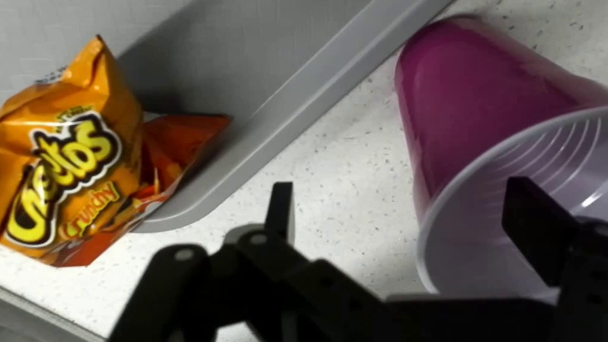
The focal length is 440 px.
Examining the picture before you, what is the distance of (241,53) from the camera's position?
0.680 feet

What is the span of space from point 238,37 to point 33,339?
0.276 meters

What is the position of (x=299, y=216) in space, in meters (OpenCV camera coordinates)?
(-0.003, 0.028, 0.274)

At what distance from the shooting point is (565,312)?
3.27 inches

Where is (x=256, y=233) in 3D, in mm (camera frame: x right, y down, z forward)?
(-13, 17, 122)

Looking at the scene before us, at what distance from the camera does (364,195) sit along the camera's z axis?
266 millimetres

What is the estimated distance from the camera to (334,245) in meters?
0.293

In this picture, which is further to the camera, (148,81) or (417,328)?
(148,81)

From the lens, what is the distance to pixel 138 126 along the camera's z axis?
0.562 feet

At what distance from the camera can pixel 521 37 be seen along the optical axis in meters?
0.207

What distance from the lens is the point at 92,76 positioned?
15.8 centimetres

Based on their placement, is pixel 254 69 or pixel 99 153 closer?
pixel 99 153

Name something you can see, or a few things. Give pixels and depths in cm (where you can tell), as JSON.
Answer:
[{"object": "purple cup", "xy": [458, 101]}, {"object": "orange snack bag", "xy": [63, 173], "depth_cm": 16.8}]

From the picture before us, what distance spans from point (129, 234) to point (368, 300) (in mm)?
222

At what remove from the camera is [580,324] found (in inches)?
3.12

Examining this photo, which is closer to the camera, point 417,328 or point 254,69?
point 417,328

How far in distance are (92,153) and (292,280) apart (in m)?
0.103
